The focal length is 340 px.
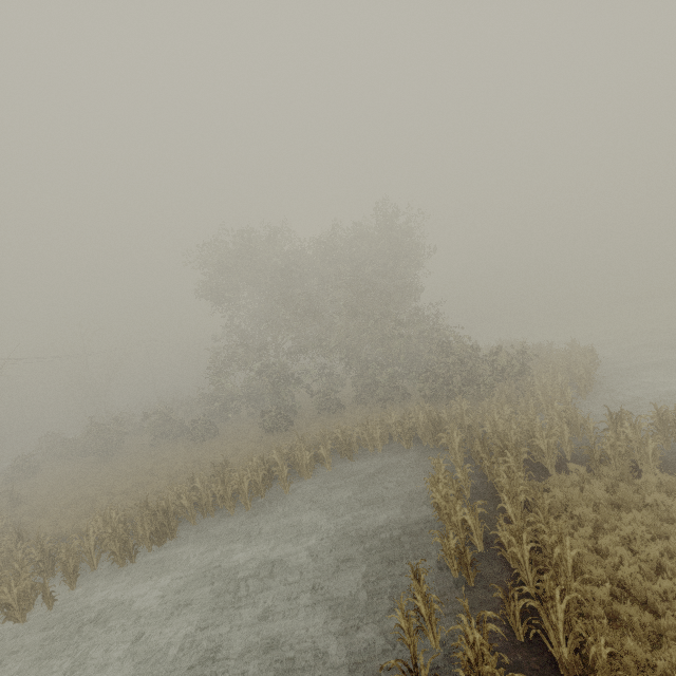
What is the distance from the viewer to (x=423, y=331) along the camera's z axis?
26328mm

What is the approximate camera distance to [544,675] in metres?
6.18

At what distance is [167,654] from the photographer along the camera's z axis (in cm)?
873

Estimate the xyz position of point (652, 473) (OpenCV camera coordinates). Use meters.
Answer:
(9.97, 4.30, 10.72)

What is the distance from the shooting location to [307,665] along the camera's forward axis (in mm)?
7520

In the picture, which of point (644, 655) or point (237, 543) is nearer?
point (644, 655)

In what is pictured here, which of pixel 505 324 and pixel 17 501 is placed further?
pixel 505 324

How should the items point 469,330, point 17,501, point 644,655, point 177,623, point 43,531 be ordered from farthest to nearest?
point 469,330, point 17,501, point 43,531, point 177,623, point 644,655

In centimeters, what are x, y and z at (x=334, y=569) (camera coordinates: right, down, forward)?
(-11, 707, 1030)

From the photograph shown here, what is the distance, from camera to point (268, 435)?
995 inches

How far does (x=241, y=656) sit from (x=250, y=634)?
0.58m

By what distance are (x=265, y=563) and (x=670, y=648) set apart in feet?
33.3

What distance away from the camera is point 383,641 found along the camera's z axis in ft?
25.0

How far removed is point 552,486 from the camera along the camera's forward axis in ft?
36.6

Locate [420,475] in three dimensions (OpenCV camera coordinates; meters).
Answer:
(3.62, 6.02, 14.75)

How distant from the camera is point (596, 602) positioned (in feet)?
23.1

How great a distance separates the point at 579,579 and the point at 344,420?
17571mm

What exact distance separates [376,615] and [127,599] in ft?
28.4

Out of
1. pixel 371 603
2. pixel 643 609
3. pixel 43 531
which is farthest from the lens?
pixel 43 531

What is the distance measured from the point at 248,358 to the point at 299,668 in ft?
82.7

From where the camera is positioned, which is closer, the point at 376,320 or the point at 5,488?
the point at 376,320

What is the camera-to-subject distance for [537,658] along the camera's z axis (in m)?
6.49
